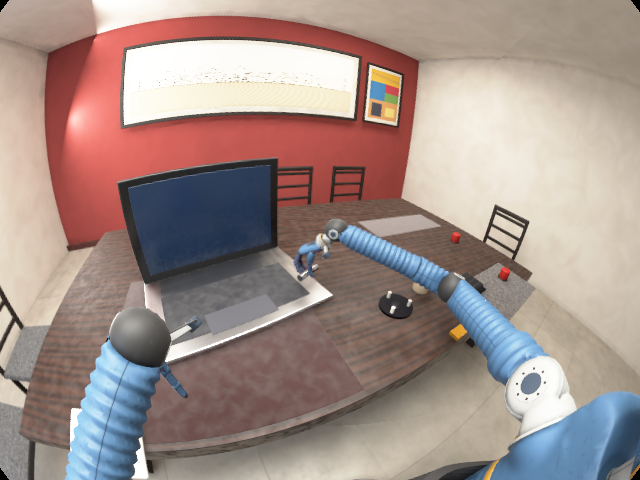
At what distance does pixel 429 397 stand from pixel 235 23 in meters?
4.312

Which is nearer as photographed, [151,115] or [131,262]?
[131,262]

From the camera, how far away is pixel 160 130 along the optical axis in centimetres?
230.4

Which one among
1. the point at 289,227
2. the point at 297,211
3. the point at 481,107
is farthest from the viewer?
the point at 481,107

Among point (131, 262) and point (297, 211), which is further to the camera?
point (297, 211)

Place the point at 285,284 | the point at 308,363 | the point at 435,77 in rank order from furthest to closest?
the point at 435,77 → the point at 285,284 → the point at 308,363

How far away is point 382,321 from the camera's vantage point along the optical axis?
2.828 ft

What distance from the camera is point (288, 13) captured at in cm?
201.6

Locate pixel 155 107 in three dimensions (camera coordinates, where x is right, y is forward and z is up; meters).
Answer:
(-1.986, 2.058, 1.600)

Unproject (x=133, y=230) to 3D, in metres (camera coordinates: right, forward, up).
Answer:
(-0.754, 0.750, 0.038)

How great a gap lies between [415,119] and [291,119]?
7.906 feet

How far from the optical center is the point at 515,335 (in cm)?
36.7

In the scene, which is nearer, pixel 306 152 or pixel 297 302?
pixel 297 302

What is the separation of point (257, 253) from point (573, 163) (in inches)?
138.67

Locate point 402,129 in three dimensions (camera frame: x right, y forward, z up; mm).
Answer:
(1520, 3860, 2036)

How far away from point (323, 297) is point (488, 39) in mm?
3482

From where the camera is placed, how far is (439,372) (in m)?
1.366

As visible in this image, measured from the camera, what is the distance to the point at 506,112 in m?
2.229

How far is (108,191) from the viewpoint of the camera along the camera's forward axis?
7.415ft

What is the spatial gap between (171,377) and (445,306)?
1.045 metres

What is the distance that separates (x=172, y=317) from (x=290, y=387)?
1.658 feet

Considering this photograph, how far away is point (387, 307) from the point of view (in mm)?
918

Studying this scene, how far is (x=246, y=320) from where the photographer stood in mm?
783
